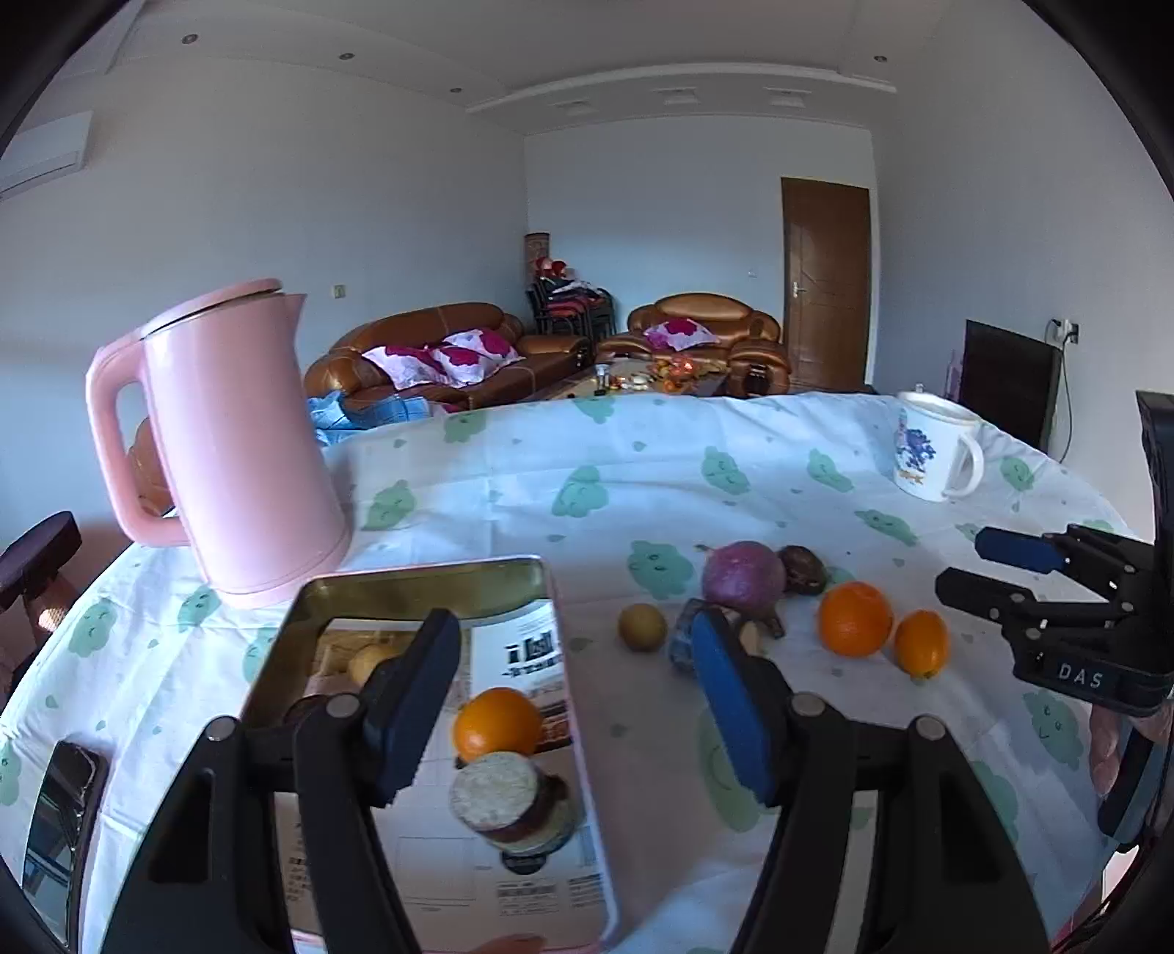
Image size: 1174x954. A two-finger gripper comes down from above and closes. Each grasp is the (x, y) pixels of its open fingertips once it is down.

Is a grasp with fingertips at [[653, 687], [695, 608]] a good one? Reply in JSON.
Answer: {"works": false, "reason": "slips"}

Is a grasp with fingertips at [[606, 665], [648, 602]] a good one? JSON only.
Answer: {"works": true}

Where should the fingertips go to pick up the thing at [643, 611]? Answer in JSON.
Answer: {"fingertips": [[620, 677], [660, 600]]}

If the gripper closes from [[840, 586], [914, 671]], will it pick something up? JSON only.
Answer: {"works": false, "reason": "blocked"}

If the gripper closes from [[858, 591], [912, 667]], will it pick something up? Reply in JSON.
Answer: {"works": false, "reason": "slips"}

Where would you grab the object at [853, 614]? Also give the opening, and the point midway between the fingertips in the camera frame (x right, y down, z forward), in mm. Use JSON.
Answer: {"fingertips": [[820, 589], [886, 682]], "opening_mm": 84, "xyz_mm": [162, 76, 218]}

